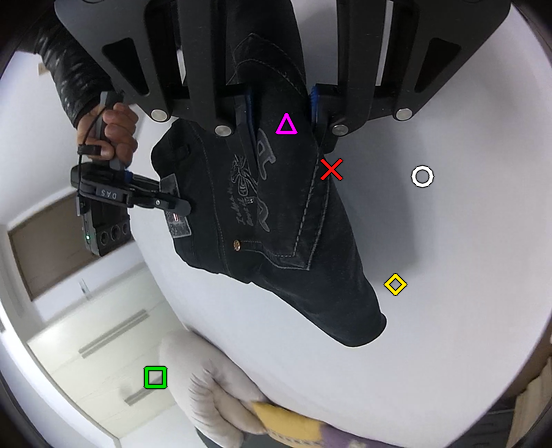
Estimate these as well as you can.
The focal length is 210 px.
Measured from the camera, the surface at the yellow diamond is 8.3 inches away.
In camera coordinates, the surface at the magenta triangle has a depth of 3.7 inches.
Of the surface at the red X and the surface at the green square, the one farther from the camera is the surface at the green square.
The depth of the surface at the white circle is 6.1 inches.
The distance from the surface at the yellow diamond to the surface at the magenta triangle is 8.2 inches.
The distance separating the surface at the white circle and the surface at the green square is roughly 131.1 inches.
